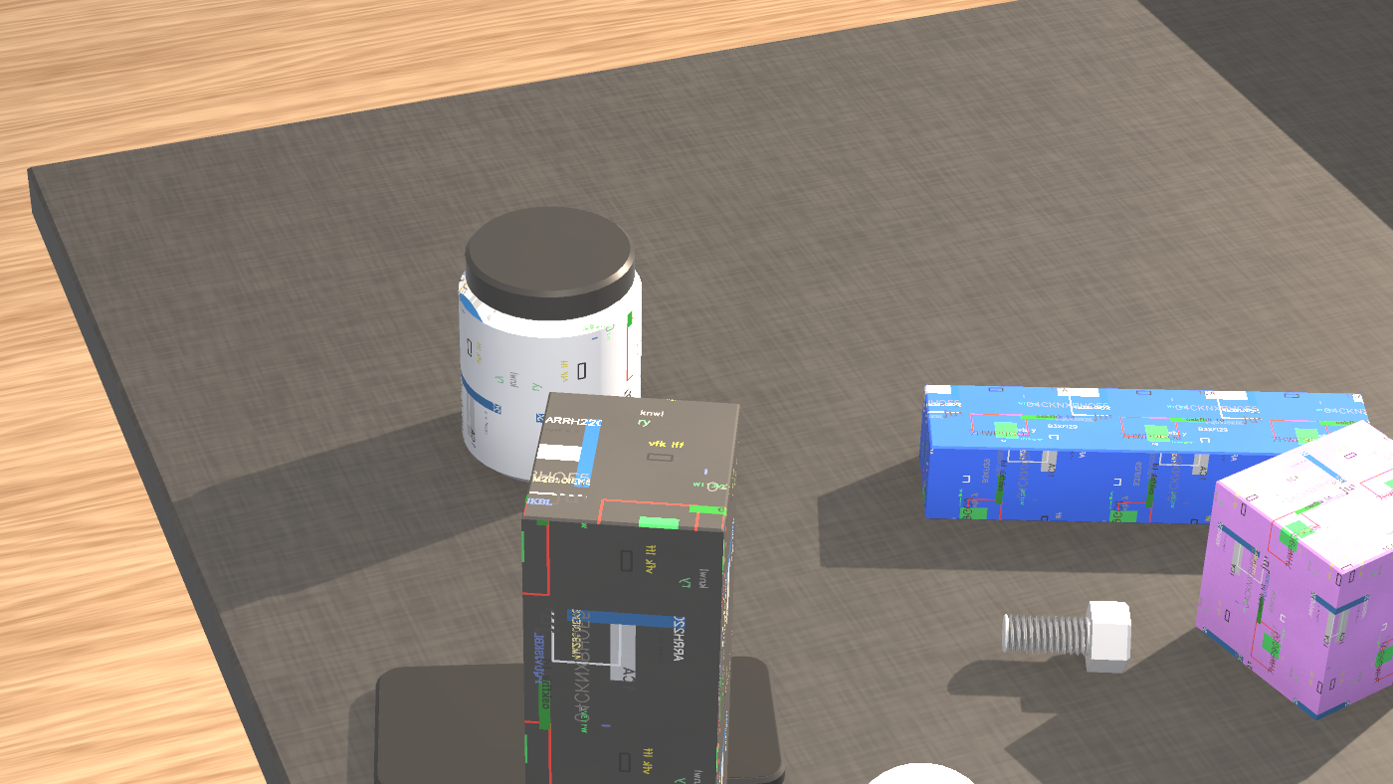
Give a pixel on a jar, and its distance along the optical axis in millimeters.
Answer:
(543, 325), 1257 millimeters

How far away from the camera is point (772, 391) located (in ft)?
4.490

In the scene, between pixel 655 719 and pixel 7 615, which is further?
pixel 7 615

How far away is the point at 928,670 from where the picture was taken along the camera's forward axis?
3.961 feet

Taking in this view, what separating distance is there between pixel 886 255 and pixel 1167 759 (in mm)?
378

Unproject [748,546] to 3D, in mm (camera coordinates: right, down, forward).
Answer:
(22, 65, 1272)

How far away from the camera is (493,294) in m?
1.257

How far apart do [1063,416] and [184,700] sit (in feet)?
3.361

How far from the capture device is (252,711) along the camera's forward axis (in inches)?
46.63

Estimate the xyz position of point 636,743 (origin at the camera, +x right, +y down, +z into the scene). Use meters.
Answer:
(-0.020, 0.118, 1.011)

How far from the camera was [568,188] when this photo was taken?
1514 millimetres

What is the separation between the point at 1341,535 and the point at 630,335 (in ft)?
1.021

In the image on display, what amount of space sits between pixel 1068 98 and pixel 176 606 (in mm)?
916

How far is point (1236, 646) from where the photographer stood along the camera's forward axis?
3.982ft

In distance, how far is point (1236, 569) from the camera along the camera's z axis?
119.8 cm

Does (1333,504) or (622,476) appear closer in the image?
(622,476)

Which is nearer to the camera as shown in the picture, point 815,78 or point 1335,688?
point 1335,688

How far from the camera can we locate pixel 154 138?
9.212ft
